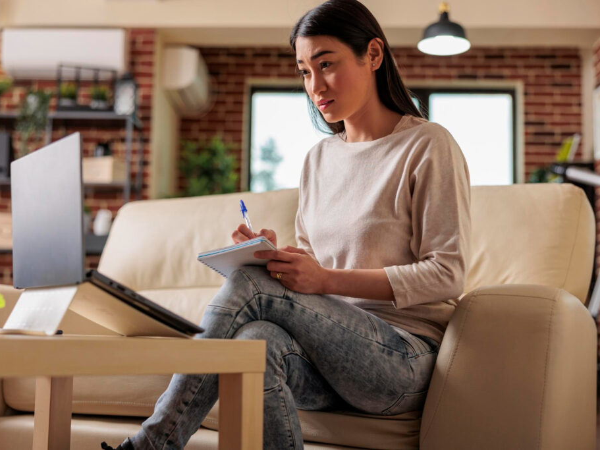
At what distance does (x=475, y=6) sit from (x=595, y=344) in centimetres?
399

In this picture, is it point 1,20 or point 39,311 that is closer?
point 39,311

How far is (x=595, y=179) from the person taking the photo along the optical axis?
3.75 m

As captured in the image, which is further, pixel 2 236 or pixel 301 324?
pixel 2 236

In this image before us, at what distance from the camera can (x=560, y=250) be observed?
5.82 feet

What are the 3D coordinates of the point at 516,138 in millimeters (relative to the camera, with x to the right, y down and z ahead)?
(1846, -735, 6078)

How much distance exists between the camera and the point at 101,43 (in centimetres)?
502

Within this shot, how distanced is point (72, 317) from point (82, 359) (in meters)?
1.26

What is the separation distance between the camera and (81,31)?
500cm

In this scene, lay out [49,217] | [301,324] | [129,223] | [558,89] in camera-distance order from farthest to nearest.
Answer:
[558,89] → [129,223] → [301,324] → [49,217]

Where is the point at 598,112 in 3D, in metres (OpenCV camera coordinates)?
(2.19, -0.82, 5.25)

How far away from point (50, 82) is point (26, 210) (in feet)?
14.9

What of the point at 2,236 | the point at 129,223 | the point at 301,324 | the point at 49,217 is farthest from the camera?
the point at 2,236

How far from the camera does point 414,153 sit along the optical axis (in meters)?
1.46

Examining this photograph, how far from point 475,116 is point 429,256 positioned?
500 centimetres

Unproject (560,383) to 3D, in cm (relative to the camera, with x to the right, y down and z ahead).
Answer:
(45, 28, 125)

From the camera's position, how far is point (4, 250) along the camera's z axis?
4869mm

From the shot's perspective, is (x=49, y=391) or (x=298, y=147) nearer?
(x=49, y=391)

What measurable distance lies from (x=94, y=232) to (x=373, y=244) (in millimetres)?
3857

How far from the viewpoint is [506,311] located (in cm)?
130

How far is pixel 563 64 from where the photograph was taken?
237 inches

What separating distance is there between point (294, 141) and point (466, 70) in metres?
1.59

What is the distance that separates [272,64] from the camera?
20.4 ft
